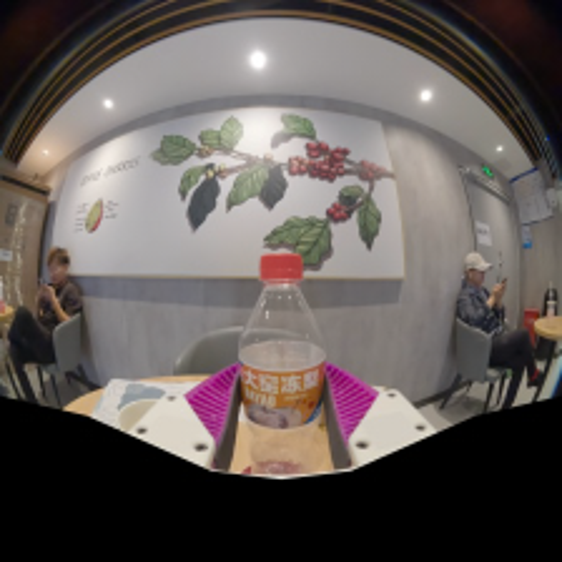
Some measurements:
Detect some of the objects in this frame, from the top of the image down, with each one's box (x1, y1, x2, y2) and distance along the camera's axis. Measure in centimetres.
1. coffee plant wall picture: [55, 108, 404, 278]; 117.3 cm
2. gray chair: [173, 326, 296, 374]; 94.5 cm
3. white bowl: [118, 399, 158, 432]; 16.3 cm

